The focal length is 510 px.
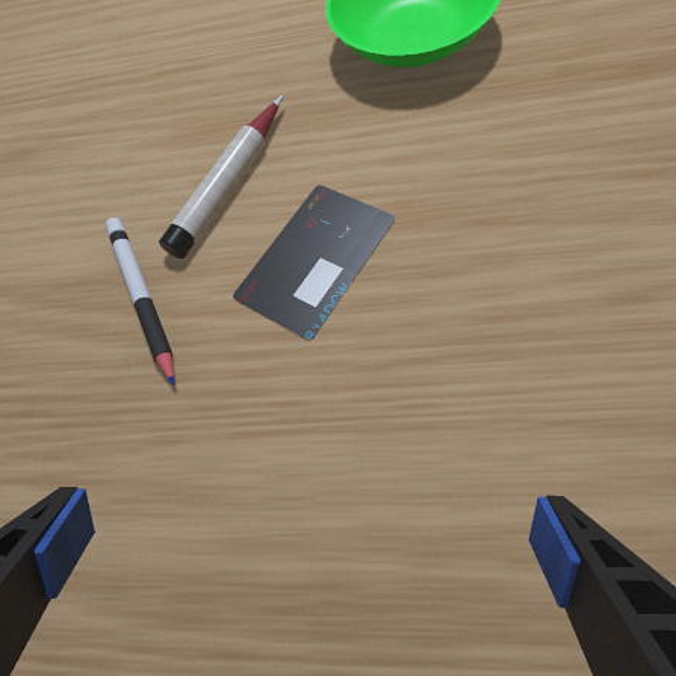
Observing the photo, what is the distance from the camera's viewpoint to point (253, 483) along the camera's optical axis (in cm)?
23.7

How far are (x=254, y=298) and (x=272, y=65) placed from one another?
0.600 ft

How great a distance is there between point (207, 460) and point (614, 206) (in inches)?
9.46

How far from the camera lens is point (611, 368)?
0.231 m

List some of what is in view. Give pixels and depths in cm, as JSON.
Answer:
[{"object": "marker", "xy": [218, 185], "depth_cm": 29.7}, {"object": "card", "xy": [313, 260], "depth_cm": 28.1}, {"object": "bowl", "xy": [415, 0], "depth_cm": 34.9}, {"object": "pen", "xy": [141, 297], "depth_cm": 27.9}]

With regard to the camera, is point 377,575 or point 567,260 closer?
point 377,575

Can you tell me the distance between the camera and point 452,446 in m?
0.229

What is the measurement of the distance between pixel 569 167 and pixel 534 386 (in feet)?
0.420

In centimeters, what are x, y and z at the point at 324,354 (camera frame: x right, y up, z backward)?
(-0.7, -0.8, -25.7)

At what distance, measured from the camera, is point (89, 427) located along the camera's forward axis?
26.3 centimetres

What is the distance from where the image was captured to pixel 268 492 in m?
0.234

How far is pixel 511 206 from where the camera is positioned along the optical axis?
0.275 m

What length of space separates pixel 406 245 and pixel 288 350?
0.084 m

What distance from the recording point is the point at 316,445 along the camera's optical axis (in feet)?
0.785

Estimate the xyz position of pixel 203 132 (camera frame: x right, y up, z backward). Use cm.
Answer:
(-8.9, 13.5, -33.8)

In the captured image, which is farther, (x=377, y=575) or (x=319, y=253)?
(x=319, y=253)

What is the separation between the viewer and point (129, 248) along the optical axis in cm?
29.7
